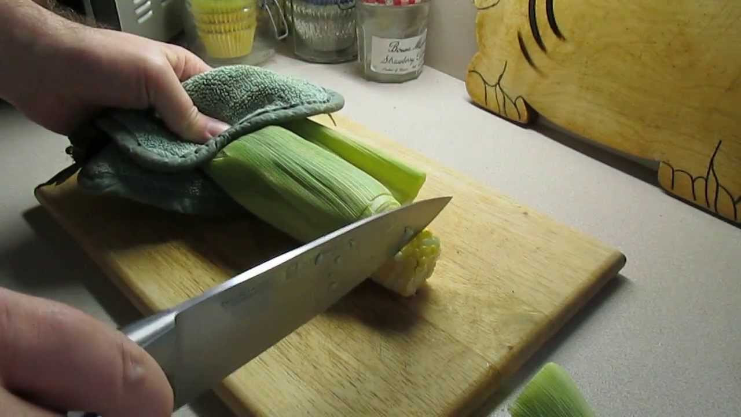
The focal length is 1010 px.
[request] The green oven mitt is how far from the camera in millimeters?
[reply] 707 millimetres
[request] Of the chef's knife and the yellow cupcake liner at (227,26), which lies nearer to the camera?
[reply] the chef's knife
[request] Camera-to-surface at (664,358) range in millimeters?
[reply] 654 millimetres
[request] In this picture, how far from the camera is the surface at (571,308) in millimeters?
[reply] 670 millimetres
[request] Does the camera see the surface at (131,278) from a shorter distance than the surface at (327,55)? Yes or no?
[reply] yes
